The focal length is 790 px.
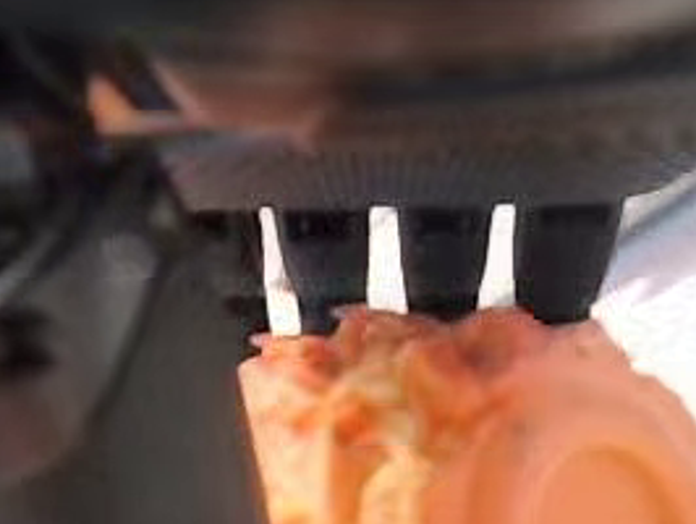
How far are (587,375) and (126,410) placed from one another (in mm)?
68

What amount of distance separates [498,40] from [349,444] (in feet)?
0.18

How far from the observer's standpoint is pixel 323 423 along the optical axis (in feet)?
0.31

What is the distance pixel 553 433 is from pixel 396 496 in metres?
0.02

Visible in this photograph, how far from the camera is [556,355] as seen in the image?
101 millimetres

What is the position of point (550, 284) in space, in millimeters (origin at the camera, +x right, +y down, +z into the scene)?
(29, 3, 114)

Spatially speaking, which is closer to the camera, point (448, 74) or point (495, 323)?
point (448, 74)

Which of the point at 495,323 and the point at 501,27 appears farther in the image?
the point at 495,323

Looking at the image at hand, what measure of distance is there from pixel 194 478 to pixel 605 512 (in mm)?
60

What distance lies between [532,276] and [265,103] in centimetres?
7.0

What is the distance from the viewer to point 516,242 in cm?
11.6

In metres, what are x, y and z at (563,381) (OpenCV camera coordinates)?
(0.027, 0.015, 0.098)

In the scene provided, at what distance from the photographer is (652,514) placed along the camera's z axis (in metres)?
0.10

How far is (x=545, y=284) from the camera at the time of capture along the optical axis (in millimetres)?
115

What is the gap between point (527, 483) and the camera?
3.51 inches

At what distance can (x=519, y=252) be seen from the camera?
116mm

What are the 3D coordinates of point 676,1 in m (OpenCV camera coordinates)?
(0.019, -0.015, 0.050)

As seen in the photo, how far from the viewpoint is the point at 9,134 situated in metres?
0.05

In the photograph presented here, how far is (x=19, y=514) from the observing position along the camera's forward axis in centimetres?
4.5

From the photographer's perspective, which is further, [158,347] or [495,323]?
[495,323]
